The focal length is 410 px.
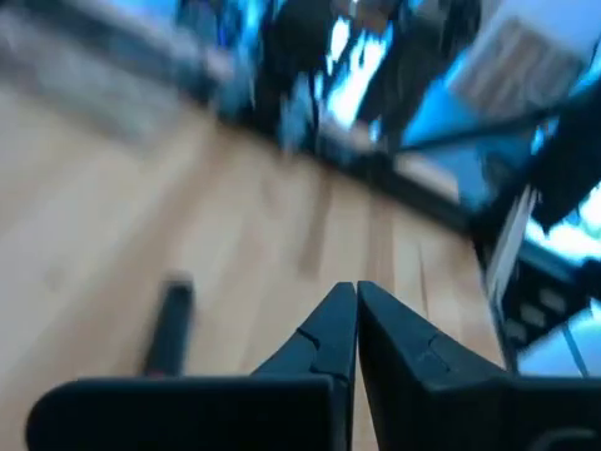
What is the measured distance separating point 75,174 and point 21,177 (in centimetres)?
3.9

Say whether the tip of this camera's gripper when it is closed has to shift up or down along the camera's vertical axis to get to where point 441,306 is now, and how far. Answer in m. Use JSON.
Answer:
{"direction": "down", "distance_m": 0.072}

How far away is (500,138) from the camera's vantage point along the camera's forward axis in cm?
50.3

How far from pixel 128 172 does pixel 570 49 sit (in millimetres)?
5170

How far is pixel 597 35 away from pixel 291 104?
4992 mm

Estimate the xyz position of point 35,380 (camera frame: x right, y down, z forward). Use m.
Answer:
(-0.154, 0.090, 0.241)

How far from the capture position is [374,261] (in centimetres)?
46.1

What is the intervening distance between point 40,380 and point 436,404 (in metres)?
0.263

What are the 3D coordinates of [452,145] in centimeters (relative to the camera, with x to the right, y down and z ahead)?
(20.1, -10.5, 52.6)

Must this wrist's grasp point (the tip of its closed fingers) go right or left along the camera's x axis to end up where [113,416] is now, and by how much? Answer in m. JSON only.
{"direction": "left", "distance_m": 0.032}

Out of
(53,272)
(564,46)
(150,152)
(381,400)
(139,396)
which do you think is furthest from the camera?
(564,46)

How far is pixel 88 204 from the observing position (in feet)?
1.142

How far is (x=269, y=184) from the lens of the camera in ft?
1.569

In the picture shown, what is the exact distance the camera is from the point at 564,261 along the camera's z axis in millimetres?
646

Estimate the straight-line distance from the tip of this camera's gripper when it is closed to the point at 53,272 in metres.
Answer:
0.264

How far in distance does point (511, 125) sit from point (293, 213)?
29.6 cm

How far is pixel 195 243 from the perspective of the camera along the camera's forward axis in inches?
14.45

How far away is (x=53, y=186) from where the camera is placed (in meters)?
0.346

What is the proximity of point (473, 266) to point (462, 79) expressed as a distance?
4.708 m

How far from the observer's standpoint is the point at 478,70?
14.815 feet

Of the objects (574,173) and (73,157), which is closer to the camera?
(73,157)

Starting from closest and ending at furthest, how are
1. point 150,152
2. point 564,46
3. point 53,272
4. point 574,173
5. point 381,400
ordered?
point 381,400 → point 53,272 → point 150,152 → point 574,173 → point 564,46

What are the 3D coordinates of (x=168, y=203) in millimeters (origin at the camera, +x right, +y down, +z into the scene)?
(-123, -21, 387)

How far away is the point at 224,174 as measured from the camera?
45.6 centimetres

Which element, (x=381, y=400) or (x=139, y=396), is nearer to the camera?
(x=139, y=396)

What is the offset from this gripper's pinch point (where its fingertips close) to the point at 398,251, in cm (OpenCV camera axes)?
(10.6, 1.2, 38.7)

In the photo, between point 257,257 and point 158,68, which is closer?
point 257,257
